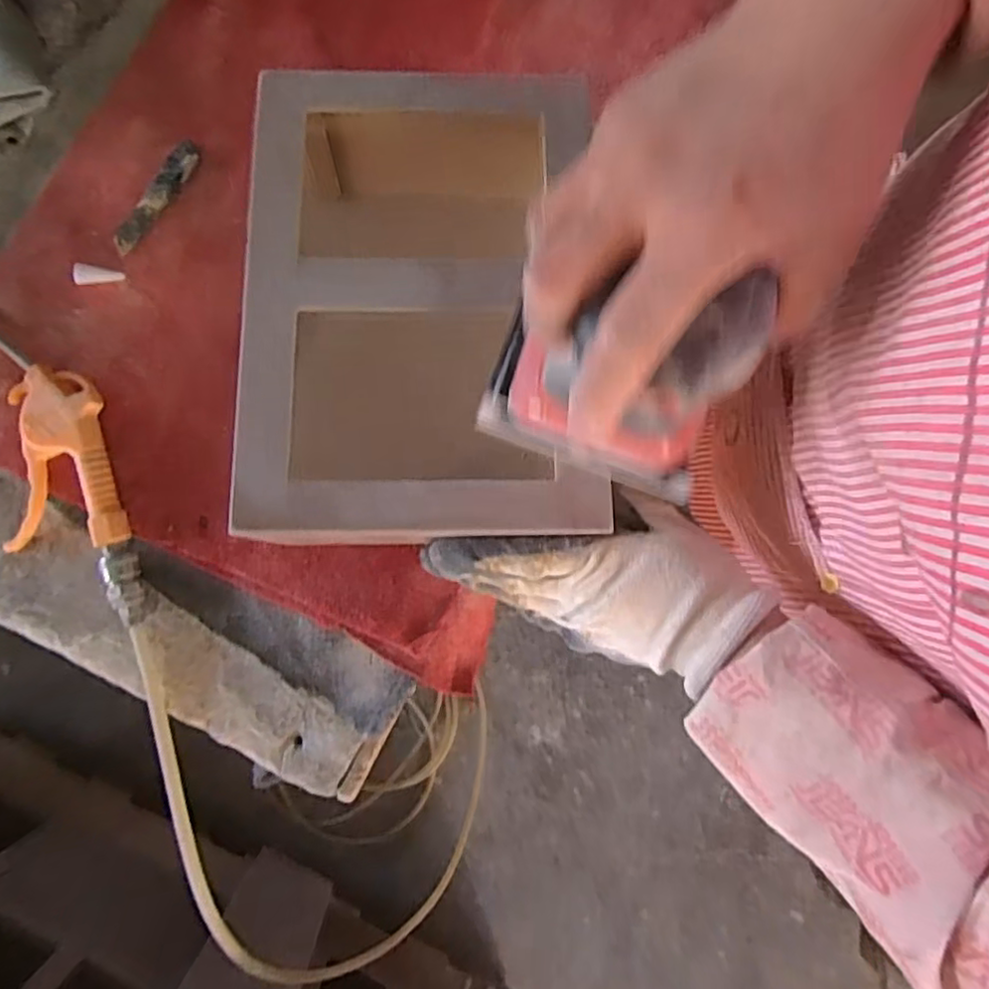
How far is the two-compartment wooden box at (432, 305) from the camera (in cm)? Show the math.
Endpoints: (412, 73), (412, 546)
Physical size ≈ 30.3 cm
Size in pixels = 546 − 73 = 473 px
Focal length ≈ 640 px
Depth = focal length × physical size / size in pixels = 640 × 30.3 / 473 = 41.0 cm
